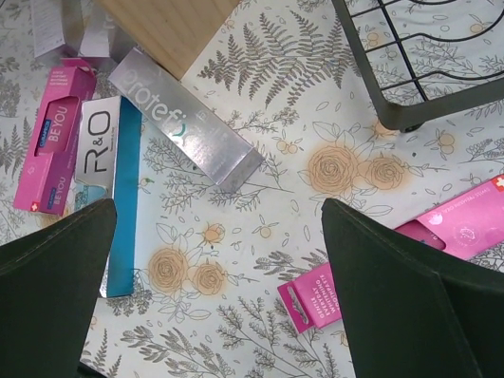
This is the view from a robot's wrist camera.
teleop check: sideways distance from claw to the silver Protefix box at pixel (56, 13), in cm?
Left by 18.7 cm
In which direction and by how much should the end effector translate sideways to align with the pink toothpaste box at pixel (484, 217), in cm?
Right by 17.1 cm
Is the grey box at pixel (202, 136) right of the gripper or left of it?
Left
Quick check: fingertips to the pink toothpaste box at pixel (484, 217), along the approach axis, how far, in cm?
About 4.4 cm
The grey box at pixel (202, 136) — how far ahead of the fingertips along the approach axis, in cm?
About 13.8 cm
